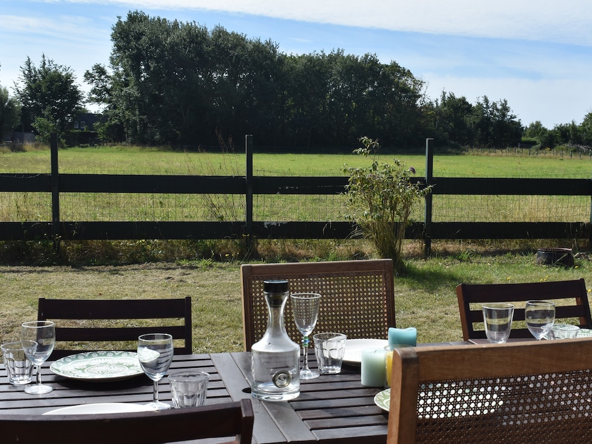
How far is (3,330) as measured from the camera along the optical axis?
526cm

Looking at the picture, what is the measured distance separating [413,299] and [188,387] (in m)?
4.95

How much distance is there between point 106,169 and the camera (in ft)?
74.4

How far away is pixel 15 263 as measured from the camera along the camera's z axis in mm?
7802

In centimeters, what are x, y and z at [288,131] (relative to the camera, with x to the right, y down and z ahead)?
(-58, -708, 5215)

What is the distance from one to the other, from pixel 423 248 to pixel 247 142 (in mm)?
2649

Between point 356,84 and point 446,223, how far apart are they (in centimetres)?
4740

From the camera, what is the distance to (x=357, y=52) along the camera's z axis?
5710 cm

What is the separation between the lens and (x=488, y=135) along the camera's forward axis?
212ft

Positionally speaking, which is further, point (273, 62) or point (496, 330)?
point (273, 62)

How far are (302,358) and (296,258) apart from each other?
19.3 ft

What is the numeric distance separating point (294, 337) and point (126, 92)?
171 feet

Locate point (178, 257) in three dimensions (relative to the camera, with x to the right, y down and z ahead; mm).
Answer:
(-1438, 437, 8213)

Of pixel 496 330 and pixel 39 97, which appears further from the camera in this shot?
pixel 39 97

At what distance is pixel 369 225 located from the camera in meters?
7.66

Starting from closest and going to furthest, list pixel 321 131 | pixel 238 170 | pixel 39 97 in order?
pixel 238 170
pixel 321 131
pixel 39 97

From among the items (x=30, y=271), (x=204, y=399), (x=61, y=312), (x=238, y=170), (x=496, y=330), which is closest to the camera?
(x=204, y=399)

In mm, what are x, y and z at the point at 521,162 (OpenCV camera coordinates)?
(13379, -3512, 39532)

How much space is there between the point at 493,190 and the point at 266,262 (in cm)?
323

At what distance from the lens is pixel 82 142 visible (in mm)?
57575

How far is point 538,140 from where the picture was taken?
6609 cm

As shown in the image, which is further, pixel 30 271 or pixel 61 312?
pixel 30 271

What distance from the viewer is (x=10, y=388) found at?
202cm
